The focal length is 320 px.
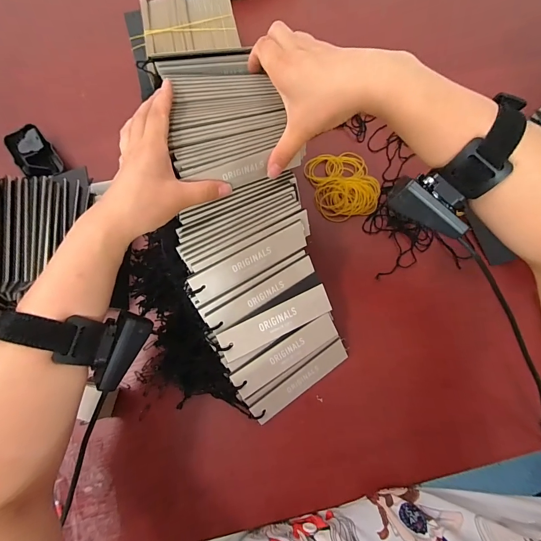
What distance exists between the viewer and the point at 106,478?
345 mm

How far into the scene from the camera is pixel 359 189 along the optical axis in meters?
0.443

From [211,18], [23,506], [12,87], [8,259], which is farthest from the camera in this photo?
[12,87]

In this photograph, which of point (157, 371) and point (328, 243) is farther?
point (328, 243)

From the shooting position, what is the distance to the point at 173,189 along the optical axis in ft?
0.917

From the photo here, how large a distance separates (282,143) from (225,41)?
0.577 feet

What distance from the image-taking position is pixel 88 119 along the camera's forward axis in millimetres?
510

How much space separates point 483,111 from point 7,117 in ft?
2.198

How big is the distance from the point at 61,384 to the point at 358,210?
386 mm

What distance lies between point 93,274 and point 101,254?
0.054ft

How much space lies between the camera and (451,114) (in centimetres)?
22.4

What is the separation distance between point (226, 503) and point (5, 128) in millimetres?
629

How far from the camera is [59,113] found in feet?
1.723

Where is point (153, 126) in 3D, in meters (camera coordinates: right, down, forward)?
(-0.107, -0.132, 0.290)

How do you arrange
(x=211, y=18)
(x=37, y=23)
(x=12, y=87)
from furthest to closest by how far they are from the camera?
(x=37, y=23), (x=12, y=87), (x=211, y=18)

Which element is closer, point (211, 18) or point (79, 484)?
point (79, 484)

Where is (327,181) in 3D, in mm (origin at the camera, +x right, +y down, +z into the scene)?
(82, -128, 455)

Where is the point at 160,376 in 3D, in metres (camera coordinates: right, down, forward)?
(-0.130, 0.125, 0.376)

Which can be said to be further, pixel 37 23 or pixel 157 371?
pixel 37 23

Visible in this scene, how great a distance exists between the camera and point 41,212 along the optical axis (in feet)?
1.158

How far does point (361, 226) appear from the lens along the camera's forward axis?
440 millimetres

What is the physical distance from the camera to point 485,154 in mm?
226

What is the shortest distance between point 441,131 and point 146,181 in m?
0.234
